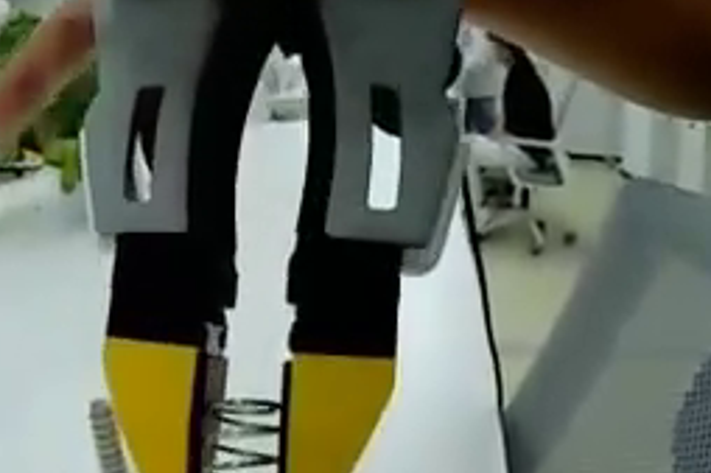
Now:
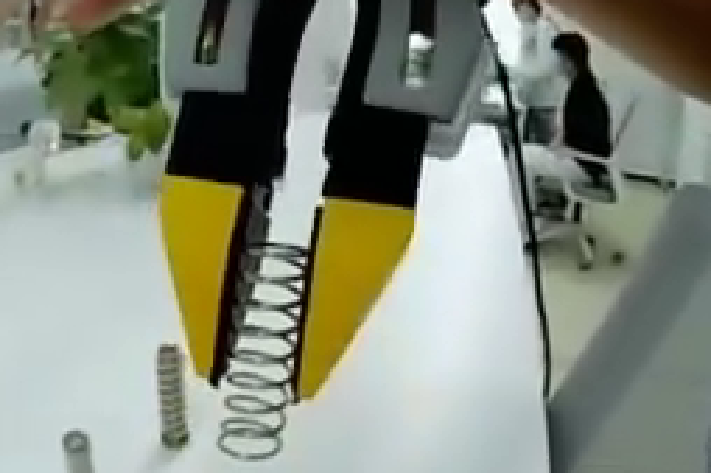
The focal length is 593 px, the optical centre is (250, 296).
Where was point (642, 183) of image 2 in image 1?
[588, 162]
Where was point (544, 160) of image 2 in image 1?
[487, 151]
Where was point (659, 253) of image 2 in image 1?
[612, 248]
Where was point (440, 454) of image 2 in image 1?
out of view
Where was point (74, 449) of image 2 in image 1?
out of view
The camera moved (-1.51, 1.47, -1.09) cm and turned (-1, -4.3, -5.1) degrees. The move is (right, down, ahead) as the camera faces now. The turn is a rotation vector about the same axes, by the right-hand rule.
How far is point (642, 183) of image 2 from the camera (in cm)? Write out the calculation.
Same point in image 1: (588, 162)
Lens distortion: too large to triangulate
Estimated depth ~ 424.9 cm
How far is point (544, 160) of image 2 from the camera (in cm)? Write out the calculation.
Same point in image 1: (487, 151)
Lens distortion: too large to triangulate
Estimated depth ~ 321.6 cm
